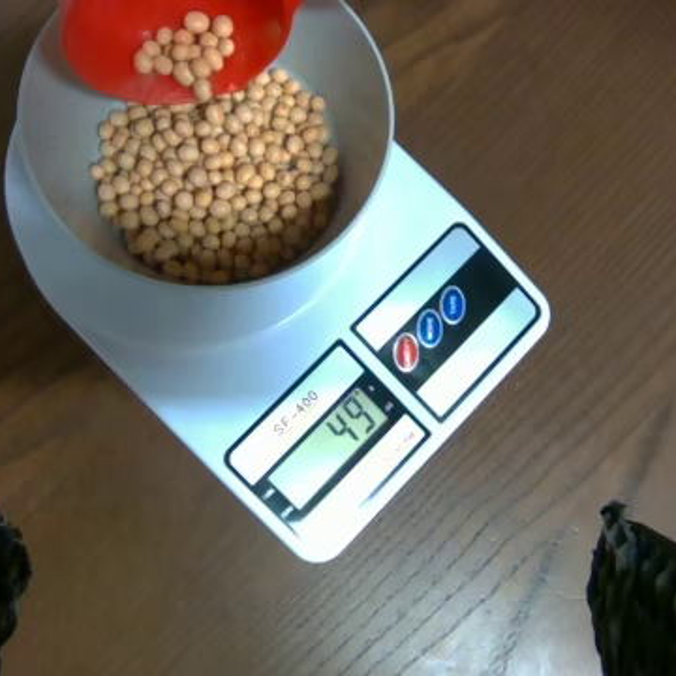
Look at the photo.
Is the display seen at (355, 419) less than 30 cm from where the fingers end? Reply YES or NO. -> YES
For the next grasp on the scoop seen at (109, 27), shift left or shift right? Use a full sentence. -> To grasp the scoop seen at (109, 27), the jaws have to slide left.
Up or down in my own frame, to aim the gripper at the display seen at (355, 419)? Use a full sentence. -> In the gripper frame, pointing straight at the display seen at (355, 419) requires the gripper to move down.
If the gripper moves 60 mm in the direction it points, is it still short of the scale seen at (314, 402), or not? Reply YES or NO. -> YES
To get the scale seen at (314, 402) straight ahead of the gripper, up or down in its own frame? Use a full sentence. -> For pointing at the scale seen at (314, 402), the required vertical shift in the gripper's frame is down.
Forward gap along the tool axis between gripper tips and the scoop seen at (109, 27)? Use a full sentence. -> The along-axis distance from the fingertips to the scoop seen at (109, 27) works out to 5.6 in.
